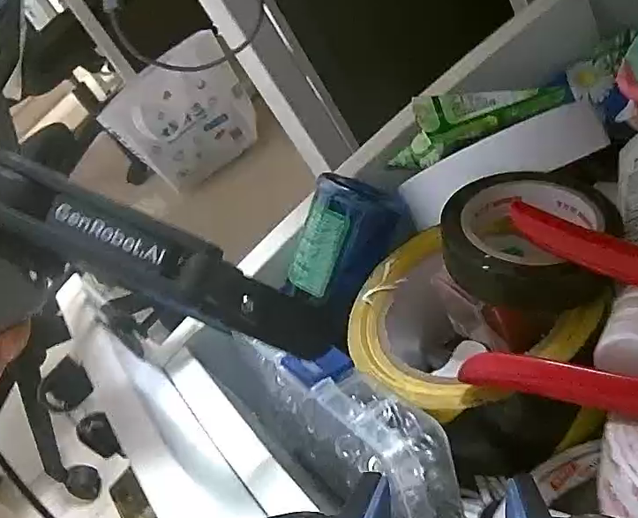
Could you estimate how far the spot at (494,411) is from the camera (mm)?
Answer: approximately 226 mm
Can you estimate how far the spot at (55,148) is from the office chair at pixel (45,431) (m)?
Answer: approximately 0.503 m
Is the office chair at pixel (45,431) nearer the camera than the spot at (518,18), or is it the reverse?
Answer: the spot at (518,18)
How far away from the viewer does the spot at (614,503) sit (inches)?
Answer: approximately 6.8 in
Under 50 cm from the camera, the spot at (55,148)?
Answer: no
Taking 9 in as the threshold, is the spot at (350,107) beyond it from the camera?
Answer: yes
